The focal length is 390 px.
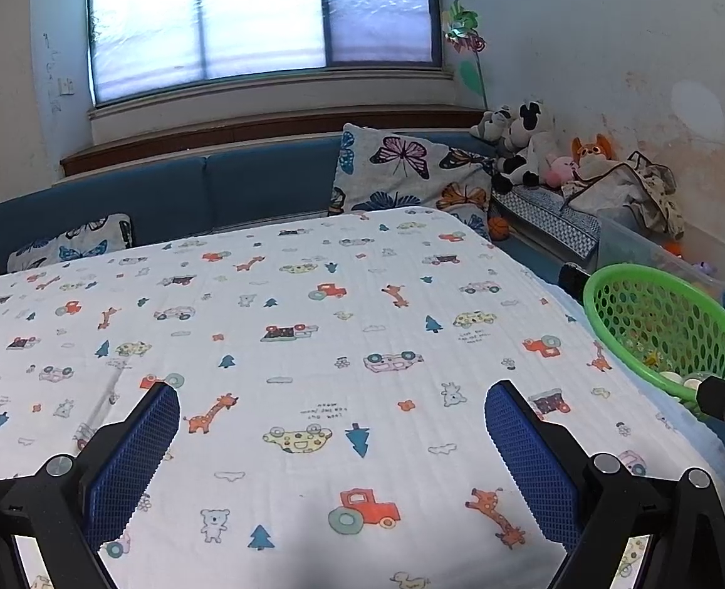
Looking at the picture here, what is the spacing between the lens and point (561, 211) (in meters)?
1.127

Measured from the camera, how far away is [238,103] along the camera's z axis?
1.762 metres

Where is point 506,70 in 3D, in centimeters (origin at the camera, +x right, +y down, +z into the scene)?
(68.2, -100.5, 146.2)

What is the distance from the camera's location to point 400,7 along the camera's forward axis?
177.9 centimetres

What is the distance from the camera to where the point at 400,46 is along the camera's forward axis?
1.905 m

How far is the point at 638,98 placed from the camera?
34.33 inches

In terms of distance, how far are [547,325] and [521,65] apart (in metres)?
1.491

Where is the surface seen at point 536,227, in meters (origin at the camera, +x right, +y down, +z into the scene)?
(0.604, -0.222, 1.223)

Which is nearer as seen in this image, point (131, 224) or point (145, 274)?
point (145, 274)

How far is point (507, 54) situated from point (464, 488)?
1796 millimetres

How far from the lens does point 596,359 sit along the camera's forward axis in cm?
33.0

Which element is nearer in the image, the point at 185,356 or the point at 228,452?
the point at 228,452

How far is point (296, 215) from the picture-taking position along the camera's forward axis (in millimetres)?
1364

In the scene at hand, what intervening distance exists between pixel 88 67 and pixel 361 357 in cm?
227.4

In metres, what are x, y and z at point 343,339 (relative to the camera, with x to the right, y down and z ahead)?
(-0.018, 0.044, 0.382)

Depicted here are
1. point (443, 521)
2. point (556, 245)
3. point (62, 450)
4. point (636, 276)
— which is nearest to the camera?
point (443, 521)

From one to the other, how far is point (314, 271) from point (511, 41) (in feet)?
5.143

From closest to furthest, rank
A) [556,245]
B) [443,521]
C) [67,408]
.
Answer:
[443,521] → [67,408] → [556,245]

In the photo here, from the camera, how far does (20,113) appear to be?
997 millimetres

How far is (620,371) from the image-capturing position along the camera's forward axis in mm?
312

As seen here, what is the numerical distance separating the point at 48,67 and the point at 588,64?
7.281 ft

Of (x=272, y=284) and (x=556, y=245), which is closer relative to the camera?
(x=272, y=284)

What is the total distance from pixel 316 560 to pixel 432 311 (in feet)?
0.955
